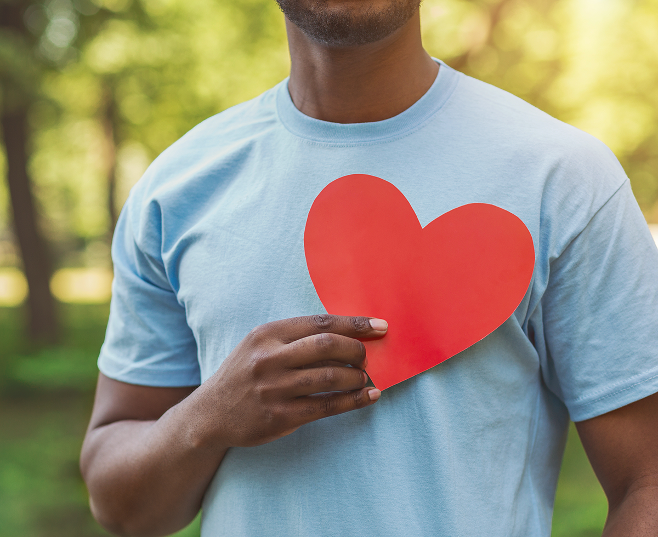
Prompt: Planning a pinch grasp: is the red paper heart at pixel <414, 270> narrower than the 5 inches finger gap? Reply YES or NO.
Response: NO.

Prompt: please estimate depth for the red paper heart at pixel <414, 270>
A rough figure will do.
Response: 27 inches.

